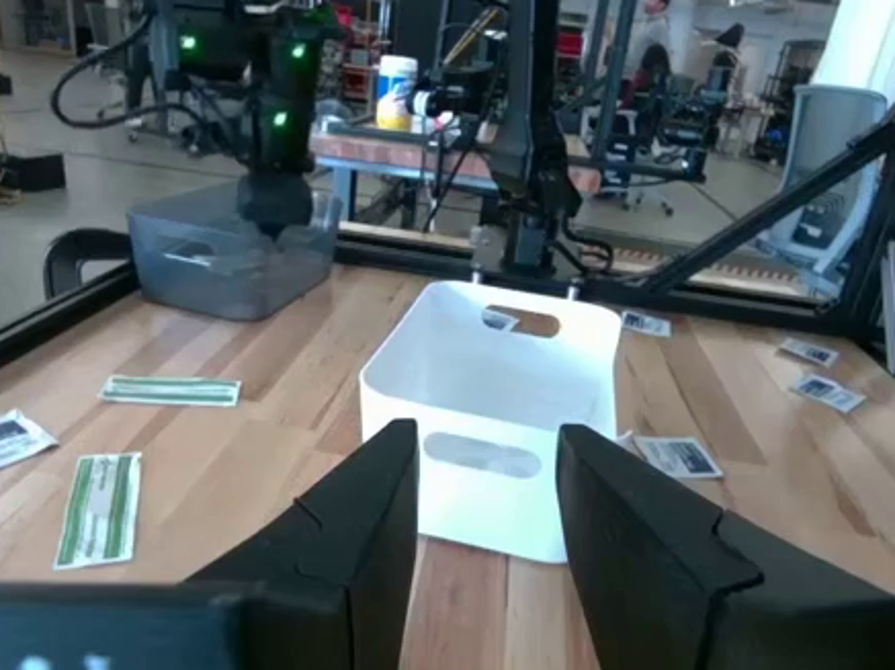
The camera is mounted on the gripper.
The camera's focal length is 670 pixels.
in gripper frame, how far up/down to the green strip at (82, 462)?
The up/down offset of the green strip at (82, 462) from the tool axis, in gripper coordinates, is 13.9 centimetres down.
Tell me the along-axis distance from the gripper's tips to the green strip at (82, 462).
Depth-wise, along the approach, the green strip at (82, 462) lies in front of the fingers by 23.8 centimetres.
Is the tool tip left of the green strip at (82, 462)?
Nope
